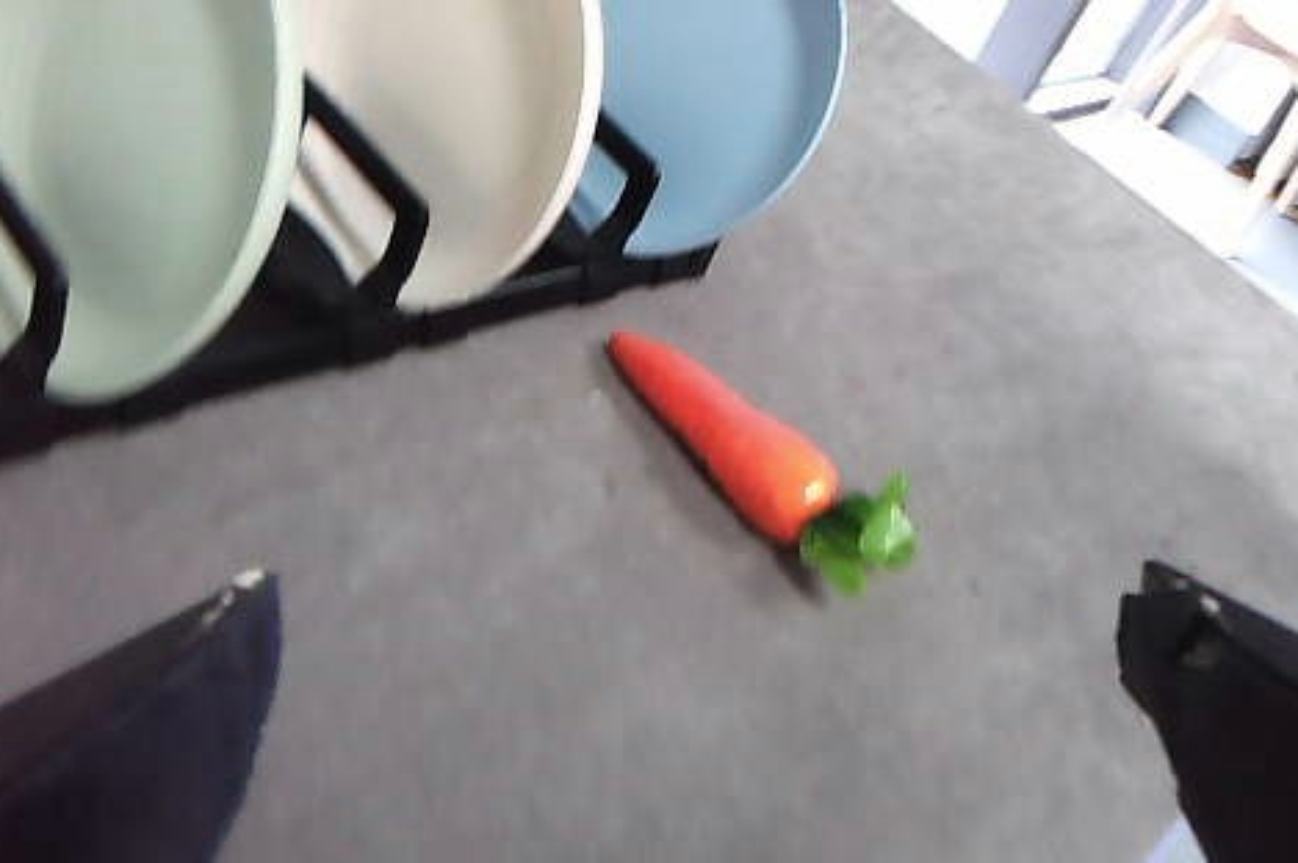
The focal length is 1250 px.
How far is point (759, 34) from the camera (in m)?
0.653
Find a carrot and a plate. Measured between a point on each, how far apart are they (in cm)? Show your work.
Carrot: at (773, 471), depth: about 55.4 cm
Plate: at (120, 62), depth: about 47.8 cm
Gap in the image plane: about 29.9 cm
Depth gap = 55.4 - 47.8 = 7.6 cm
Distance = sqrt(gap in the image plane^2 + depth gap^2) = sqrt(29.9^2 + 7.6^2) = 30.9 cm
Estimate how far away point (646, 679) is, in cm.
48.3
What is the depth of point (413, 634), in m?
0.459
